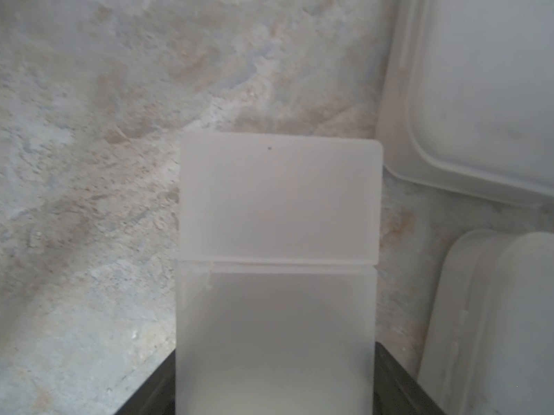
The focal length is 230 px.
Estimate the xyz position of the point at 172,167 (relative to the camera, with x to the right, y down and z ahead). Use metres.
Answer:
(-0.048, -0.017, 0.108)

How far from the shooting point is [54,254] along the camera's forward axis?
10.5 cm

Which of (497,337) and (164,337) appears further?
(164,337)

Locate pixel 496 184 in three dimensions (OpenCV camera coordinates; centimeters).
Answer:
(8.2, -0.8, 8.6)

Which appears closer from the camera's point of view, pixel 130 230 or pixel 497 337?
pixel 497 337

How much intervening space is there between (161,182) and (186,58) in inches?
2.14

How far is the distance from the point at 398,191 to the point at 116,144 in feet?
0.430

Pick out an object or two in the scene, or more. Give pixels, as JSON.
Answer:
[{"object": "frosted plastic case", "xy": [278, 201]}]

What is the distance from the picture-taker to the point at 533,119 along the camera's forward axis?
0.278 ft

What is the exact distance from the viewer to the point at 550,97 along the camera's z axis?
0.085 metres

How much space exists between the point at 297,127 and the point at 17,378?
165 mm

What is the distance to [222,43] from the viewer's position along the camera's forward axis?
0.361 ft

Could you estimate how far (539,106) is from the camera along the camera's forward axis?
0.279 feet

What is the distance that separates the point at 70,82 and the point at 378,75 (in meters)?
0.141

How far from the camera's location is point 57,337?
0.103 m

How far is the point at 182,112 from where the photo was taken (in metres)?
0.109

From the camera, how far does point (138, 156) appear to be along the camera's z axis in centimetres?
10.7
